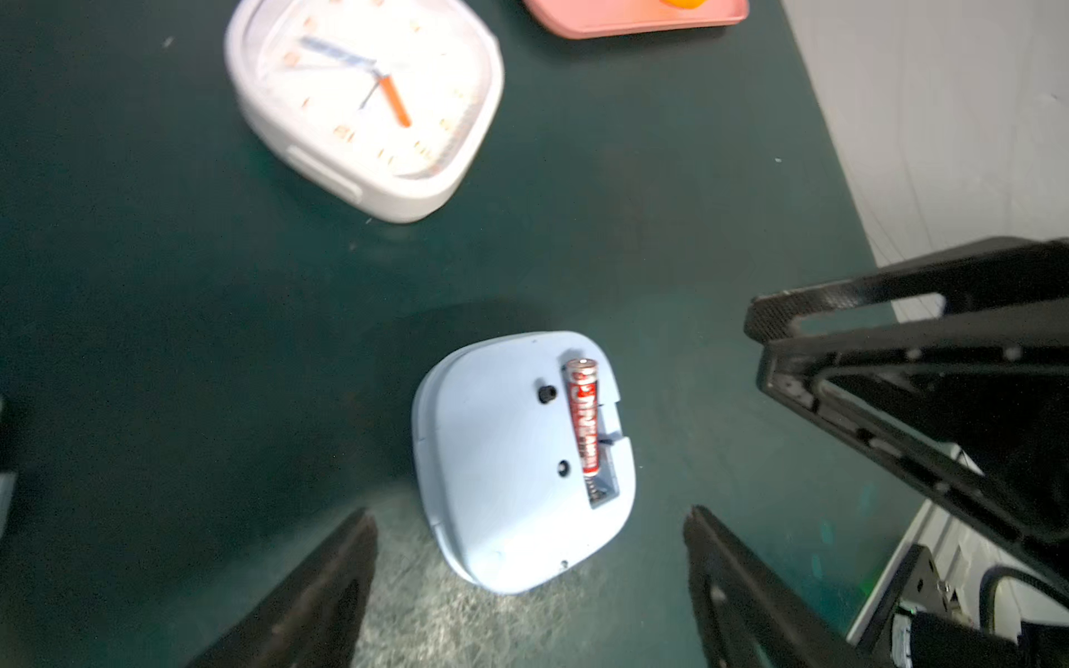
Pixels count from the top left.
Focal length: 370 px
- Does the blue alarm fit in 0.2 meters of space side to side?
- yes
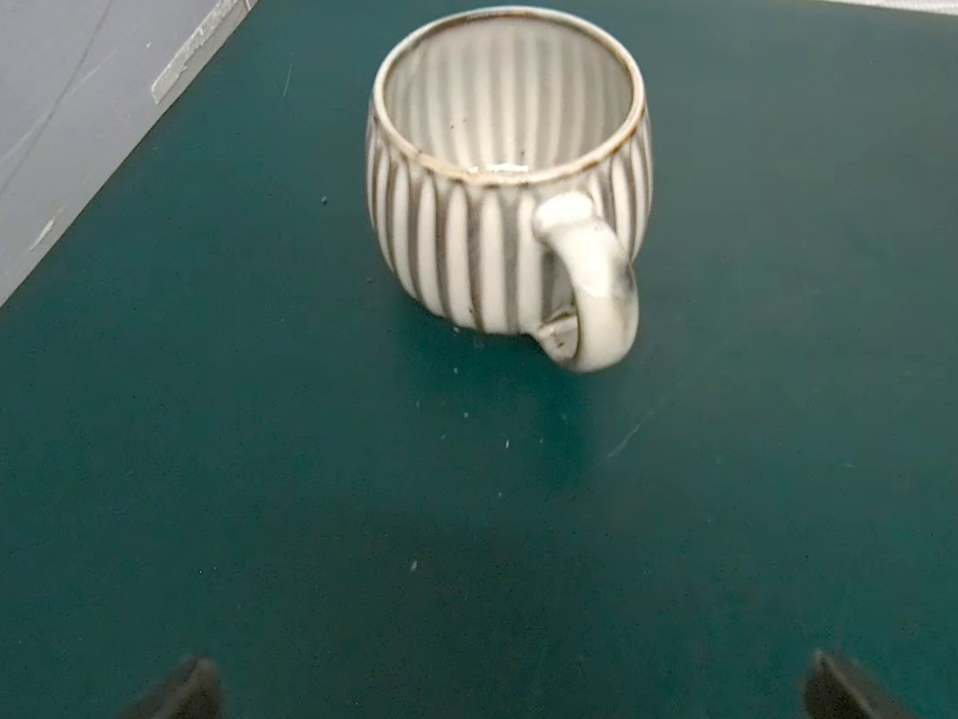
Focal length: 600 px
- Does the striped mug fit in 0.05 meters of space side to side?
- no
